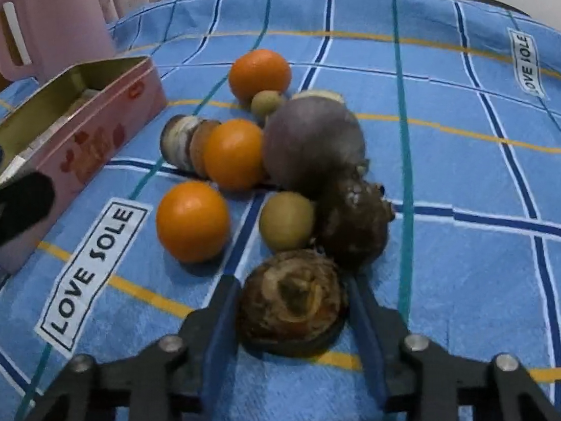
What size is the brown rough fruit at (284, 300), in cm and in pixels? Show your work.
Real span ~ 3.8 cm
Endpoints: (241, 292), (345, 312)
Span in pixels = sqrt((345 - 241)**2 + (312 - 292)**2) = 106 px
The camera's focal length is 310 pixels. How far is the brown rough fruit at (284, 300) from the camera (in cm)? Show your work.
Depth = focal length * real span / span in pixels = 310 * 3.8 / 106 = 11.1 cm
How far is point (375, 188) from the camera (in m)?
0.118
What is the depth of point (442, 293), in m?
0.117
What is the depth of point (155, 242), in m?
0.149
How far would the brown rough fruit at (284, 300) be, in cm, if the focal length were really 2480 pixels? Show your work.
Depth = focal length * real span / span in pixels = 2480 * 3.8 / 106 = 88.9 cm
